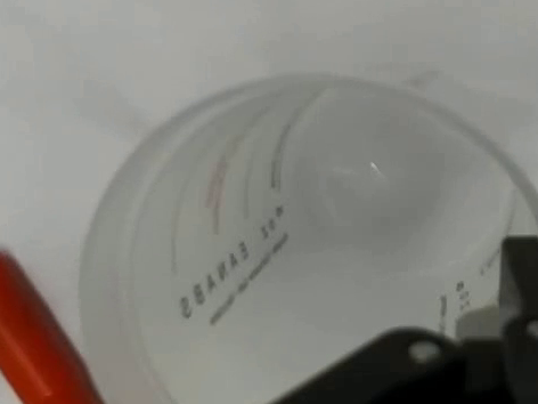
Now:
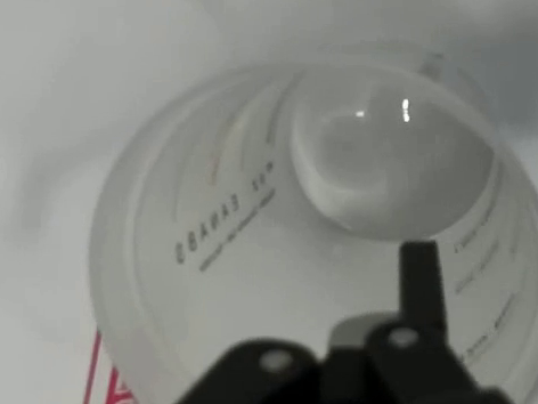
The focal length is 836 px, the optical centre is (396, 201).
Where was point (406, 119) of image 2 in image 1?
moved
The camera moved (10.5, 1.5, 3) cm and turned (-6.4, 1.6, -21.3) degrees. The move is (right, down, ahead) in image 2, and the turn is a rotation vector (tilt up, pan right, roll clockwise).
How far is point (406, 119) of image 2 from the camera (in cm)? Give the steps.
Match in image 1: it moved, so can't triangulate
Depth ≈ 25.9 cm
